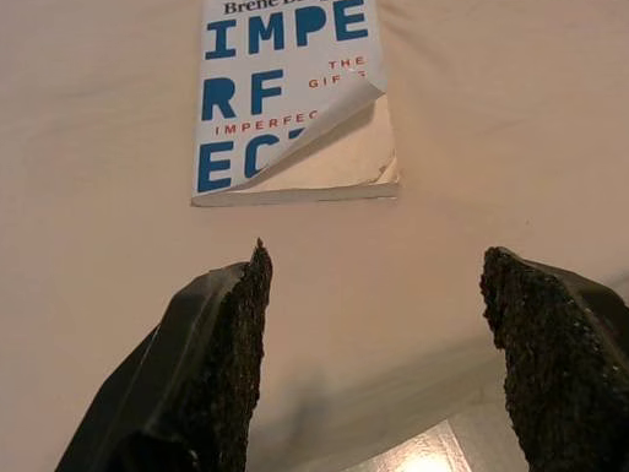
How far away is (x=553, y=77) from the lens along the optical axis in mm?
293

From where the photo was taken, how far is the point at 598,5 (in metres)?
0.31

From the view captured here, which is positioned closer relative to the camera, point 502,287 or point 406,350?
point 502,287

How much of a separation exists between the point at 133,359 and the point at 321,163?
0.20 meters

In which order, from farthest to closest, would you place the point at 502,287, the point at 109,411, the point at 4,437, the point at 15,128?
1. the point at 15,128
2. the point at 4,437
3. the point at 502,287
4. the point at 109,411

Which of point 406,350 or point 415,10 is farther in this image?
point 415,10

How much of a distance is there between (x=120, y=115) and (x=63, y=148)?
0.117 feet

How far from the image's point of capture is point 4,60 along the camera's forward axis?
29.7 cm

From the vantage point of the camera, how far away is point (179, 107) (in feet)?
0.93

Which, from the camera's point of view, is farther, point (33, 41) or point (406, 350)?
point (33, 41)

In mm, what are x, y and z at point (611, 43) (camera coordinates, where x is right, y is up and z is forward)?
(186, 121, 301)

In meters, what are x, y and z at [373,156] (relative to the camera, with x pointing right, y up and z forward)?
(0.032, 0.043, 0.263)

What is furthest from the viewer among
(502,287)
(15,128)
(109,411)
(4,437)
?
(15,128)

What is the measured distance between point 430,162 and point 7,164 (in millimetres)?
231

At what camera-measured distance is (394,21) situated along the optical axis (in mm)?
307

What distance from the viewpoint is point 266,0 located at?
1.009 ft

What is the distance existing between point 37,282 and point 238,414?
210 mm

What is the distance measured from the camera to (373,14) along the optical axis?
0.965 ft

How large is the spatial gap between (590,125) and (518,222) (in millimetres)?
80

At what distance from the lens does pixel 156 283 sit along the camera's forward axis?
249 millimetres

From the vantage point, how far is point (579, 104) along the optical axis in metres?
0.29

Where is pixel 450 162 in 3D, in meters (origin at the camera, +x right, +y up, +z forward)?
(0.076, 0.041, 0.272)

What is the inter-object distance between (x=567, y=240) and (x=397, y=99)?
0.398 ft
